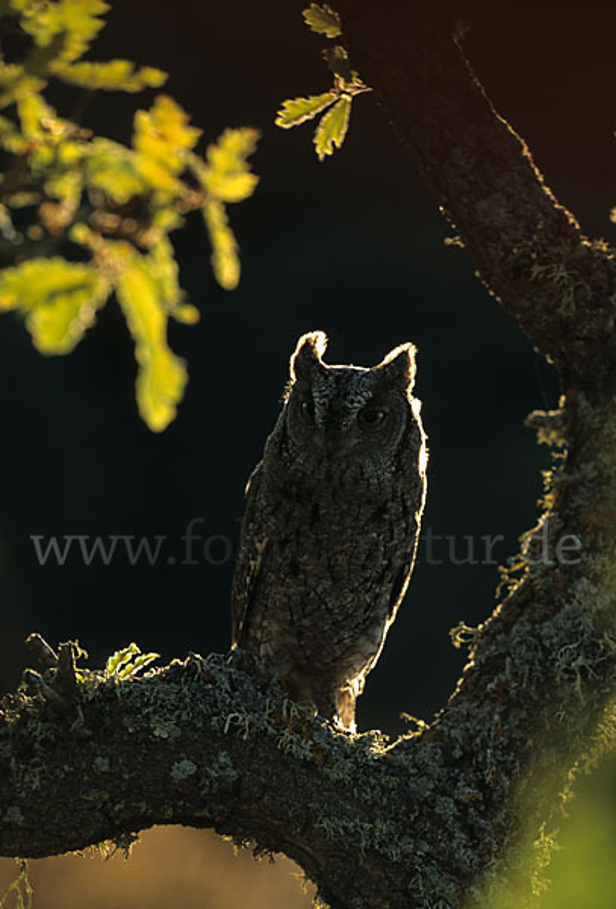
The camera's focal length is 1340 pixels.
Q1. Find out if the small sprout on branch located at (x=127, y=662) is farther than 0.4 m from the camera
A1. Yes.

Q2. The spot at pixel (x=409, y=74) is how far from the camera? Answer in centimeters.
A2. 67.2 cm.

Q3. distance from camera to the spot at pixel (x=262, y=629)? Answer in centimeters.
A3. 83.6 cm.

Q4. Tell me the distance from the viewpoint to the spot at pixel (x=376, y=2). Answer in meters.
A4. 0.674 m.

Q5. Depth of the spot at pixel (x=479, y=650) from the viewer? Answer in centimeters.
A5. 66.4 cm.

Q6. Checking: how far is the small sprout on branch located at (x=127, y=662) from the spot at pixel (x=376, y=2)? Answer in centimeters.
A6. 35.0 cm.

